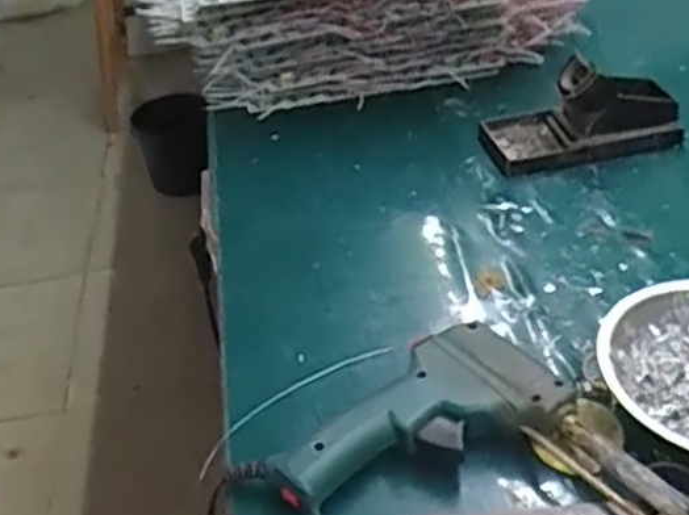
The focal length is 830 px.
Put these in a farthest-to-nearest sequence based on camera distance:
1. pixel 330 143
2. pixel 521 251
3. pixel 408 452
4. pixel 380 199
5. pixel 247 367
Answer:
pixel 330 143
pixel 380 199
pixel 521 251
pixel 247 367
pixel 408 452

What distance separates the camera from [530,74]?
0.75 meters

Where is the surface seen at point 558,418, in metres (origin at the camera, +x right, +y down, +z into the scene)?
(0.107, 0.081, 0.415)

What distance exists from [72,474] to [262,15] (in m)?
0.93

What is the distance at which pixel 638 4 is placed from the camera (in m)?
1.15

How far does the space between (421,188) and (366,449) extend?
25.7 cm

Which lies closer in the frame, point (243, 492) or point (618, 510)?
point (618, 510)

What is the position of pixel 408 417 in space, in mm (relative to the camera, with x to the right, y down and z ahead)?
(33, 82, 424)

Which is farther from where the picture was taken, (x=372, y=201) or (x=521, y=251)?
(x=372, y=201)

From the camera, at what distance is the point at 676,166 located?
62.9 centimetres

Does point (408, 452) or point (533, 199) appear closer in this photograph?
point (408, 452)

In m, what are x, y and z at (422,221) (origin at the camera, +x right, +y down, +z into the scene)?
(0.056, -0.026, 0.589)

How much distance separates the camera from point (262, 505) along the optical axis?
0.42 metres

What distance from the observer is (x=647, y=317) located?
18.45 inches

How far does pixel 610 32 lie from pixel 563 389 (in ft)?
2.90

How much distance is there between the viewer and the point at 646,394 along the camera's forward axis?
0.45 meters

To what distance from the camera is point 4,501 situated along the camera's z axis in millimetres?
1343

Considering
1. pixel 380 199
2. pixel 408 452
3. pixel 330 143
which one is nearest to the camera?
pixel 408 452

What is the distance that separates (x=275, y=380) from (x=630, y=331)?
0.20 meters

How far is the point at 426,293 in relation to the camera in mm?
541

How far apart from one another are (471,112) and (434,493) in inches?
15.03

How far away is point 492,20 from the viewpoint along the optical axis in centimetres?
71.7

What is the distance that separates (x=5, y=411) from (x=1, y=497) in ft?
0.57
